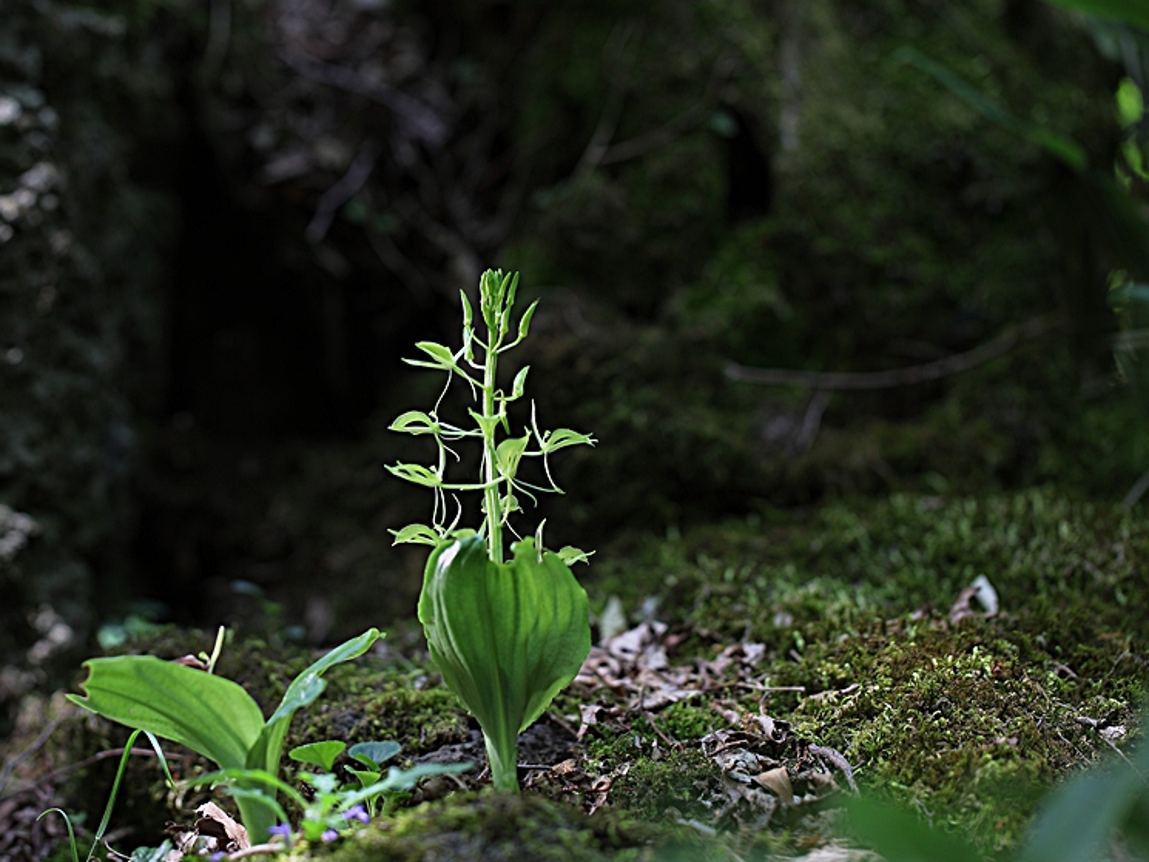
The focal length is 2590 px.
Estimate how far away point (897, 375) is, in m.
1.071
